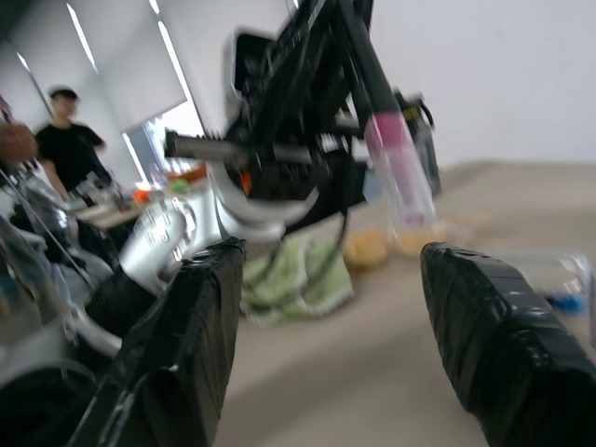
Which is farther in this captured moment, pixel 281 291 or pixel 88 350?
pixel 281 291

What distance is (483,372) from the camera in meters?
0.067

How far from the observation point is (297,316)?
0.390 m

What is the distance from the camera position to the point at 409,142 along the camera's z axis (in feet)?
0.430

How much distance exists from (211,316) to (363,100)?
9.4cm

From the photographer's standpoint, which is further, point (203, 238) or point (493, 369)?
point (203, 238)

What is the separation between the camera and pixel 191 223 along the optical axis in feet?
0.786

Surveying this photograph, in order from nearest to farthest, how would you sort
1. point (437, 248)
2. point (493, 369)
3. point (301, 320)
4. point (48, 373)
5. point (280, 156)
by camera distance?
1. point (493, 369)
2. point (437, 248)
3. point (280, 156)
4. point (48, 373)
5. point (301, 320)

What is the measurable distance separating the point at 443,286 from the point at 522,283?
0.017 metres

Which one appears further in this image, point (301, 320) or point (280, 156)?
point (301, 320)

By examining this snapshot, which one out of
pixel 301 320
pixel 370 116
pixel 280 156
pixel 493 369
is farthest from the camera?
pixel 301 320

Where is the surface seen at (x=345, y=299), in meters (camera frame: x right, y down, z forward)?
(0.056, 0.087, 0.409)

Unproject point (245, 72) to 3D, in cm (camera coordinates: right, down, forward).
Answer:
(-2.7, -8.2, 19.9)

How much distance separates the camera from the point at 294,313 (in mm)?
388

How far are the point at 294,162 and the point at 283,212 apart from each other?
0.029 m

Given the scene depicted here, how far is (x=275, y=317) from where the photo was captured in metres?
0.401

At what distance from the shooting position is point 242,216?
0.188 m

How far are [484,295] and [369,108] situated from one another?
8.0cm

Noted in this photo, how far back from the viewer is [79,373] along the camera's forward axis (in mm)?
239

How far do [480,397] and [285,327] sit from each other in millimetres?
344

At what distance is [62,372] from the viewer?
237mm

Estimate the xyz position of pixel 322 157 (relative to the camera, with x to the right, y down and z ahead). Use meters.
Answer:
(0.013, -0.030, 0.173)

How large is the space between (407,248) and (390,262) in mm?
26
